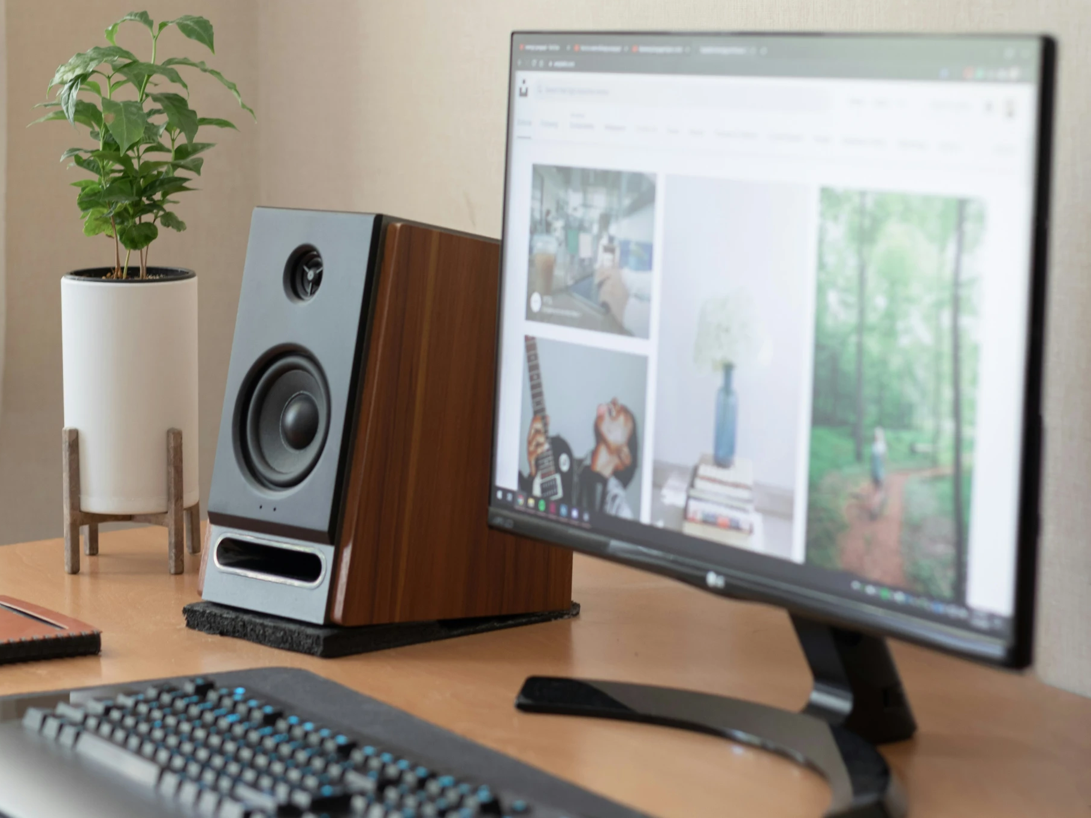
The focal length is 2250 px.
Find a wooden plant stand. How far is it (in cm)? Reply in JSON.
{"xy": [165, 518], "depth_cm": 145.5}
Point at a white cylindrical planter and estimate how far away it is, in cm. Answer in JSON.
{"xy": [131, 384], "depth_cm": 143.1}
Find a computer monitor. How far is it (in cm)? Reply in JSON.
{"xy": [781, 320], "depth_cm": 108.2}
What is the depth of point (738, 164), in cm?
109.9
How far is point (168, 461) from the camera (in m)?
1.441
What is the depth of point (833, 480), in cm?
106.4
